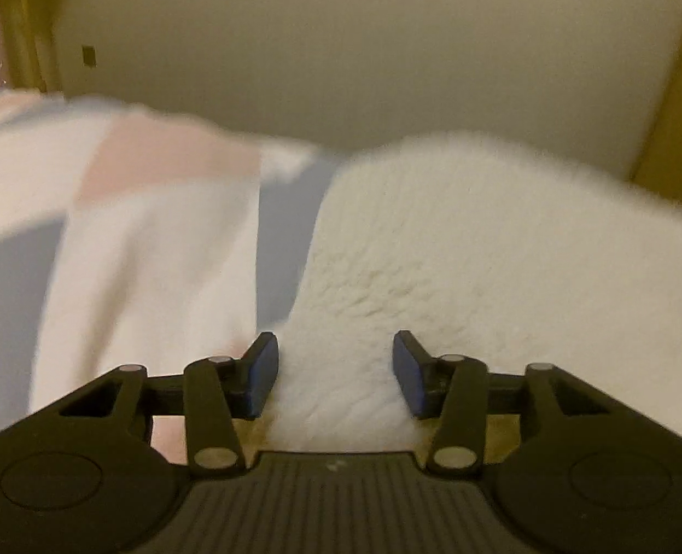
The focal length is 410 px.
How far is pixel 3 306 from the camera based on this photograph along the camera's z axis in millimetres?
152

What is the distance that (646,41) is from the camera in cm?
72.9

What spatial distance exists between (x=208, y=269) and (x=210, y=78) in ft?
4.111

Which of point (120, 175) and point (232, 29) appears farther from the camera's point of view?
point (232, 29)

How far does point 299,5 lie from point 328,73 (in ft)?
0.745

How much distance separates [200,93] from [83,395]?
1.423 meters

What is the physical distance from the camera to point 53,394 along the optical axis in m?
0.147

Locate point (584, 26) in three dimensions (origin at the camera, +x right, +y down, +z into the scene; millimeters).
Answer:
(641, -635, 777)

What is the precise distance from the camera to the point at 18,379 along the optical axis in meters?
0.142

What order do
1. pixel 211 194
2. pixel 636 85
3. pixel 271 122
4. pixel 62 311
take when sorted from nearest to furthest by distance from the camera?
1. pixel 62 311
2. pixel 211 194
3. pixel 636 85
4. pixel 271 122

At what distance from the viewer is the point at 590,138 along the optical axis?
99.6cm

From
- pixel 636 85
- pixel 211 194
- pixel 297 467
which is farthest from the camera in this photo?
pixel 636 85

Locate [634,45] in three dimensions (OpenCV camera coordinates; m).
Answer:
(0.795, -0.598, 0.752)

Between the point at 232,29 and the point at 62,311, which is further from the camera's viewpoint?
the point at 232,29

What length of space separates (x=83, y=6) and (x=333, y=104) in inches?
42.92

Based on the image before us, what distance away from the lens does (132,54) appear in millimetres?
1205

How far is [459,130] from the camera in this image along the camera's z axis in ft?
3.685

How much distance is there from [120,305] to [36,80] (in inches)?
67.61

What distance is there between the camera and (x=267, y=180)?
10.75 inches

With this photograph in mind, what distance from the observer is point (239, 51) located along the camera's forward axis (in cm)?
111.5

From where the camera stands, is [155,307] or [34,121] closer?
[155,307]

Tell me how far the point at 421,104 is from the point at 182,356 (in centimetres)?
110.9

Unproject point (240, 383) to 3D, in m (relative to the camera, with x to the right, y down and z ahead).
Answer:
(-0.025, 0.027, 0.098)
